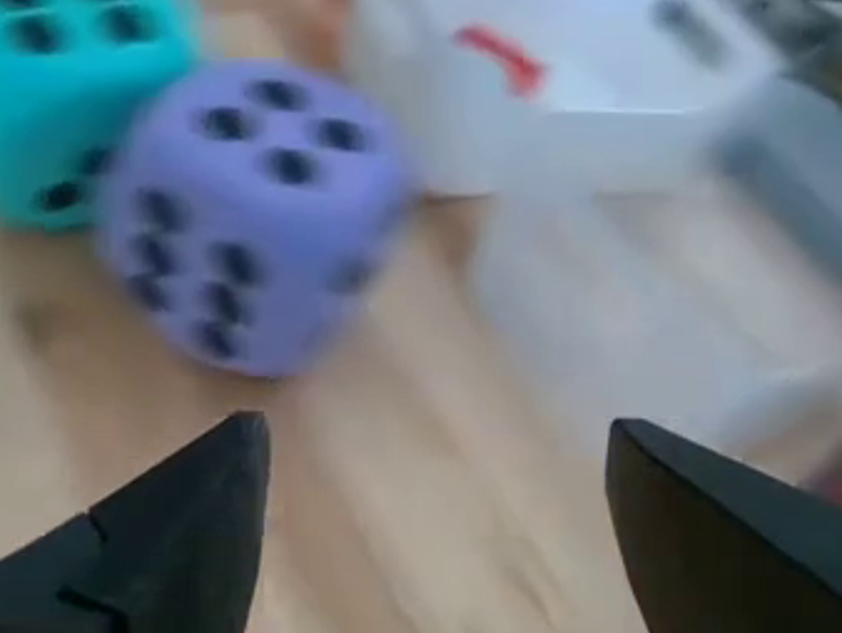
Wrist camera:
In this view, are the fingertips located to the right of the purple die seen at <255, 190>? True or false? True.
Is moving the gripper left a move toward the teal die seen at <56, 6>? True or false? True.
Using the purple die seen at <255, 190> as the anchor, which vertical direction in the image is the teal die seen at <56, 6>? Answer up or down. up
